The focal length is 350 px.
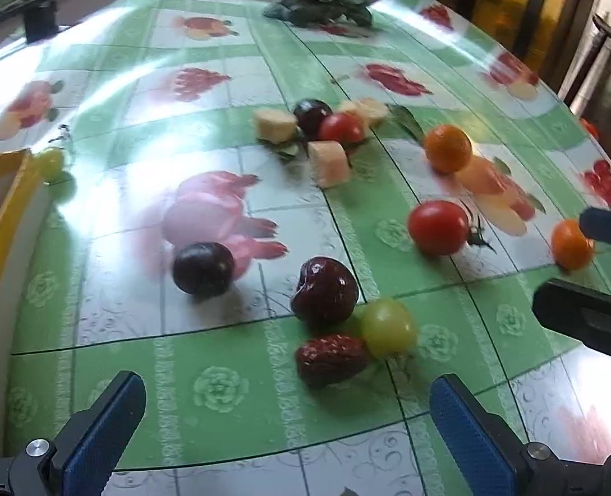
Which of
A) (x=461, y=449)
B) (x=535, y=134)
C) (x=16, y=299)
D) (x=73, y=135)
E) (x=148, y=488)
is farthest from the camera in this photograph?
(x=535, y=134)

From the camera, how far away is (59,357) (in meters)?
0.14

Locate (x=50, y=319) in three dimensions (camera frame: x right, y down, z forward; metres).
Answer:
(-0.140, 0.036, 0.149)

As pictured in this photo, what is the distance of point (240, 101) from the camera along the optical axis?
0.900 ft

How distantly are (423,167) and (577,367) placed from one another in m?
0.17

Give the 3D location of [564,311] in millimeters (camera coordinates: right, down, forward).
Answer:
(88, 19, 91)

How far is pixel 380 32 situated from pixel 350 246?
0.41m

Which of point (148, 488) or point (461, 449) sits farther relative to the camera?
point (148, 488)

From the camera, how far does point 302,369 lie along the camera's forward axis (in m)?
0.14

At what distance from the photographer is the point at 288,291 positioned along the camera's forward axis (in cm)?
16.7

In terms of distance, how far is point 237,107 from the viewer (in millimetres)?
267

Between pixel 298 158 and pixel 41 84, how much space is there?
320 millimetres

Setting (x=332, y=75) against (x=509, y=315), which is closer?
(x=509, y=315)

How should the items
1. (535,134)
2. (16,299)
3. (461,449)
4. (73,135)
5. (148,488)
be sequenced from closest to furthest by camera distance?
(461,449) → (148,488) → (16,299) → (73,135) → (535,134)

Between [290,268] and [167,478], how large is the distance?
0.12 m

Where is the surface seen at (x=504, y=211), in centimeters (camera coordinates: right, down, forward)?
(13.9, -2.9, 21.4)

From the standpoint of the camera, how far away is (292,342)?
15.1 centimetres

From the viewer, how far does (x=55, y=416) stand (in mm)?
118

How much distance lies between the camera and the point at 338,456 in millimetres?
121

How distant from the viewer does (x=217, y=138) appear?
0.791ft

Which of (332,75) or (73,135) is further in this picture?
(332,75)

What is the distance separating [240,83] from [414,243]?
0.22m

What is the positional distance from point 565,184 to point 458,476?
0.27m
